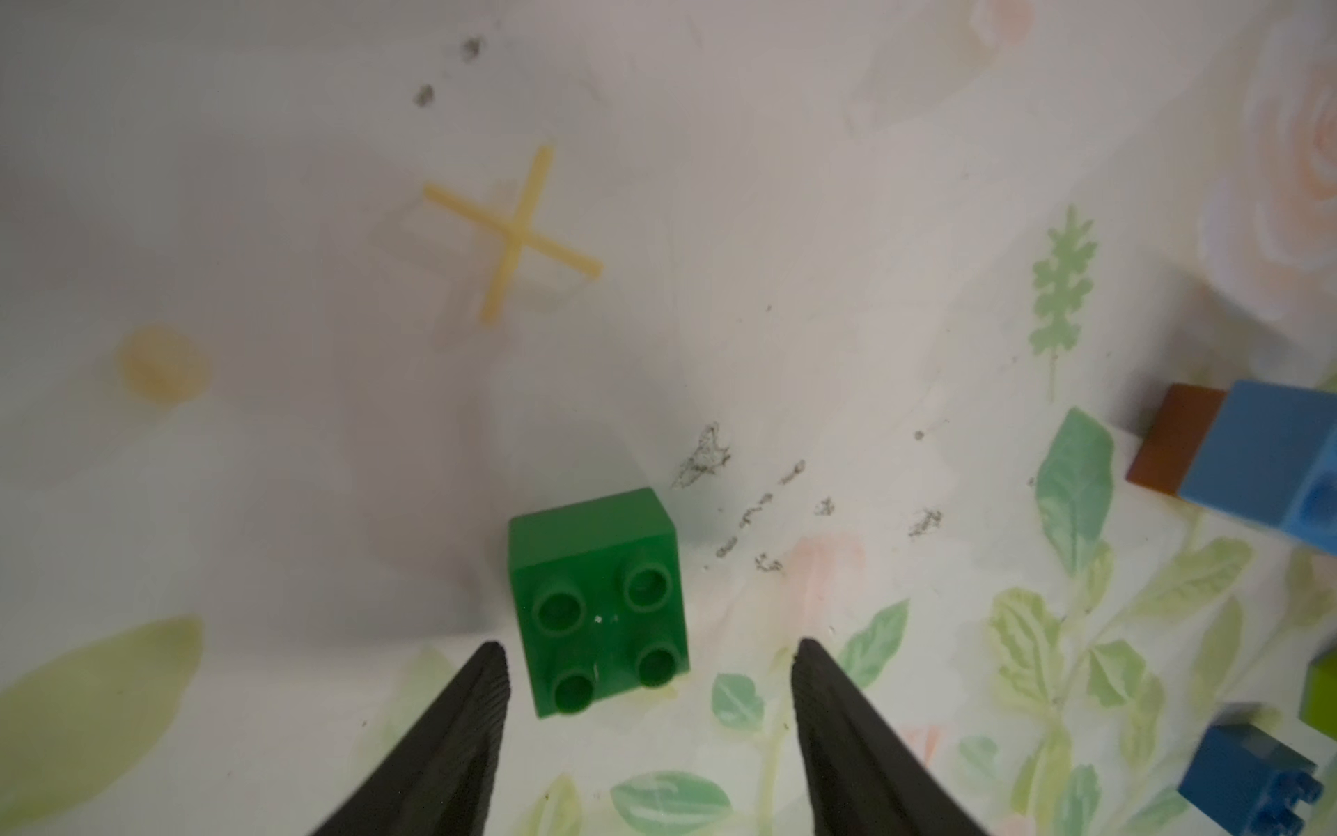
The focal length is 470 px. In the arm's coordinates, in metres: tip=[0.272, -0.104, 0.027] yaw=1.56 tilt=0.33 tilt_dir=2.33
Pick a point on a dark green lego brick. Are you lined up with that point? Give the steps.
Dark green lego brick: at (597, 600)
Going straight down, the gripper lands at: (655, 670)
Error right in the image ≈ -0.011 m
Error up in the image ≈ 0.018 m
Image right, in the arm's axes = (cos(yaw), sin(yaw)) = (cos(1.56), sin(1.56)) = (0.011, 1.000)
Image up, in the arm's axes = (-sin(yaw), cos(yaw)) = (-1.000, 0.011)
Move = error right × image right + error up × image up = -0.011 × (0.011, 1.000) + 0.018 × (-1.000, 0.011) = (-0.018, -0.011) m
New position = tip + move = (0.272, -0.104) + (-0.018, -0.011) = (0.254, -0.115) m
Distance to move = √((-0.018)² + (-0.011)²) = 0.021 m
Lined up (within 0.02 m)? 0.021 ≥ 0.02, so no
